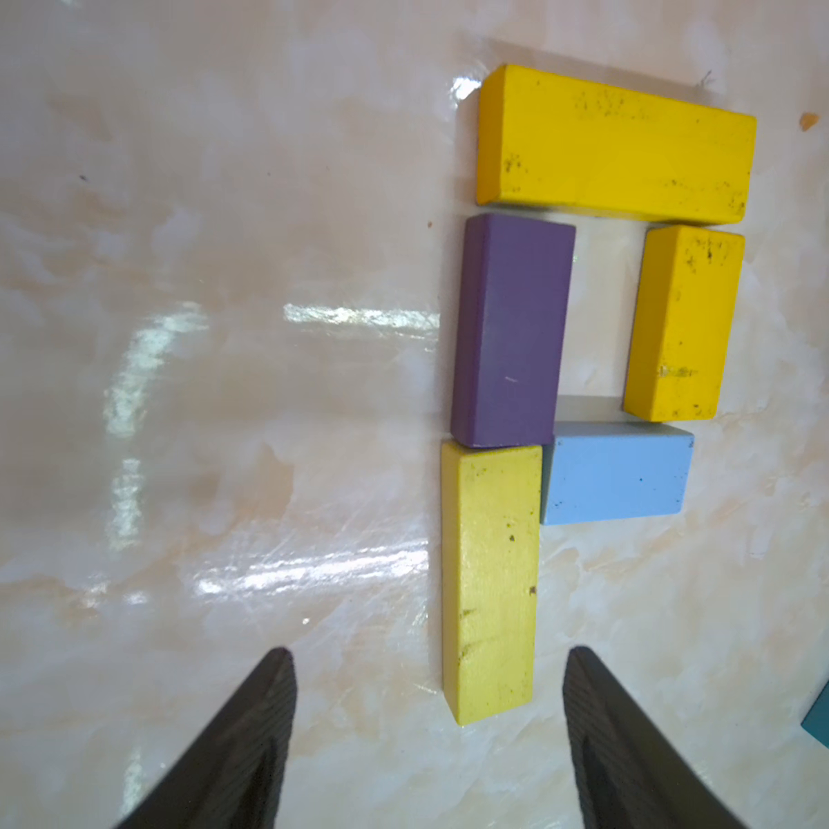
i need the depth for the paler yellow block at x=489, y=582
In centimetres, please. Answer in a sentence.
Relative to the camera, the paler yellow block at x=489, y=582 sits at a depth of 14.6 centimetres.
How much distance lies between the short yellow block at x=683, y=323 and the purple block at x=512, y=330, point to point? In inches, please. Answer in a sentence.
The short yellow block at x=683, y=323 and the purple block at x=512, y=330 sit about 2.5 inches from each other.
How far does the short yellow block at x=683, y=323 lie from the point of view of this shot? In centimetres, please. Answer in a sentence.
In camera coordinates, the short yellow block at x=683, y=323 has a depth of 15.2 centimetres.
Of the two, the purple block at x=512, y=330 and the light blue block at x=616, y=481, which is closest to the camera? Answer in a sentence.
The nearer to the camera, of the purple block at x=512, y=330 and the light blue block at x=616, y=481, is the purple block.
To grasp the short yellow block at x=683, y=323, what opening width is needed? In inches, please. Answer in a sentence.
The physical width of the short yellow block at x=683, y=323 comes out to 1.3 inches.
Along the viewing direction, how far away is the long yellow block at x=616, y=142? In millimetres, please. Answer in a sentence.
From the lens, the long yellow block at x=616, y=142 is about 129 millimetres away.
